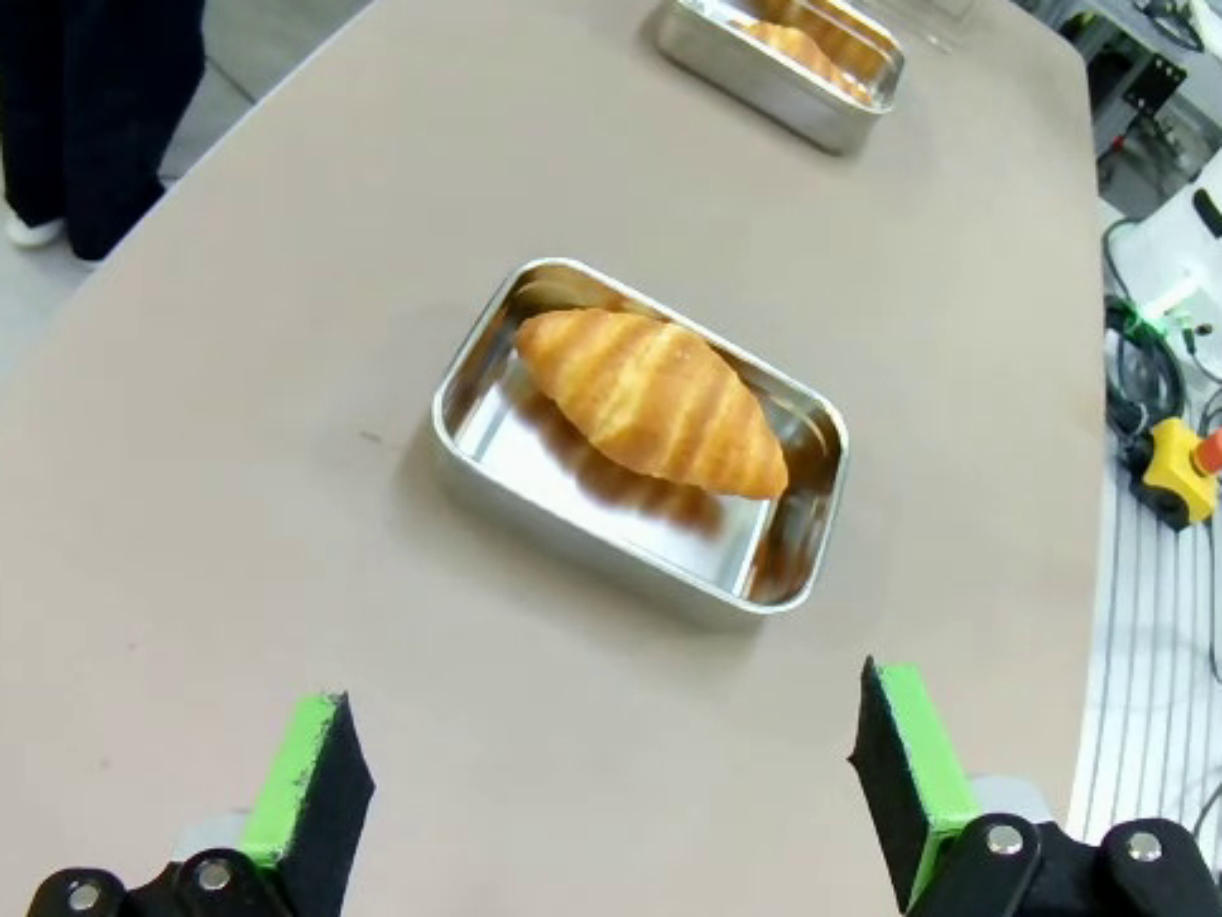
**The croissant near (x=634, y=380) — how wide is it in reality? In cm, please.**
About 7.0 centimeters across.

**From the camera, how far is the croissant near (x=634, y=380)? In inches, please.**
16.6 inches or so.

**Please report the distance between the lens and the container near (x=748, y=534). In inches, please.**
18.1 inches from the camera.

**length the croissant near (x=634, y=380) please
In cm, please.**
My estimate is 12.3 centimeters.

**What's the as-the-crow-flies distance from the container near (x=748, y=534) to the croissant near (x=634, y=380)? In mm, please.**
About 104 millimeters, straight-line.

